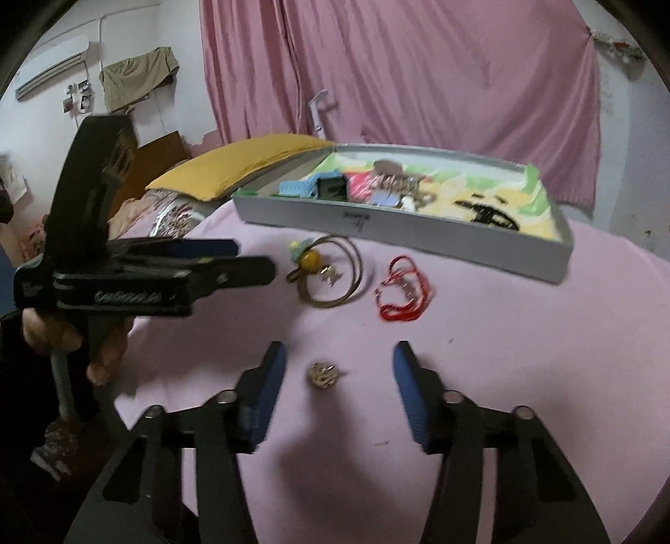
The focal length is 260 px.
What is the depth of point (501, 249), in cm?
16.2
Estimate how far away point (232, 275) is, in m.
0.13
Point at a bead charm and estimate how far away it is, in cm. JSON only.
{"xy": [331, 272], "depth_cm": 19.2}
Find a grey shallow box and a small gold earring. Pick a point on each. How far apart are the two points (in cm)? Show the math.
Grey shallow box: pixel (419, 234), depth: about 19.2 cm
Small gold earring: pixel (321, 373), depth: about 13.7 cm
Offset across the image: about 11.4 cm
Depth offset = 19.2 - 13.7 = 5.5 cm
Distance = sqrt(offset across the image^2 + depth offset^2) = sqrt(11.4^2 + 5.5^2) = 12.7 cm
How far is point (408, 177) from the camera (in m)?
0.24
